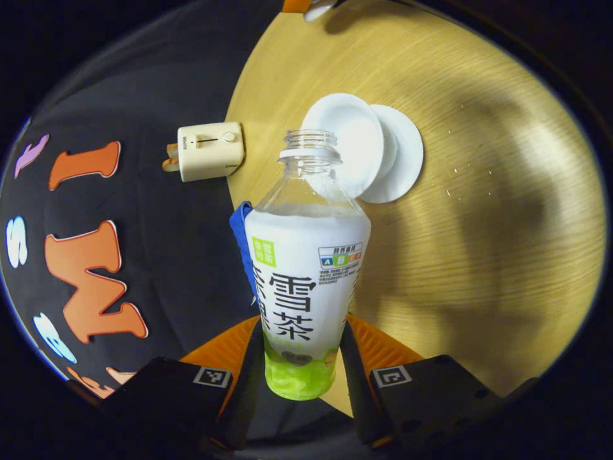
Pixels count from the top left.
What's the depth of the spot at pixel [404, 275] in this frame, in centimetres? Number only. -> 17.1
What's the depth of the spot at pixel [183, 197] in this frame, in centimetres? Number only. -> 53.7
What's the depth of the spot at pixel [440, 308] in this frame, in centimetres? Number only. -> 14.2
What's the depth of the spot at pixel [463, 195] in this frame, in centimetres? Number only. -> 11.4
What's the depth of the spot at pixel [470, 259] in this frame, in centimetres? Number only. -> 11.7
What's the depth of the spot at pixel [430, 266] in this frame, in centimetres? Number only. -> 14.8
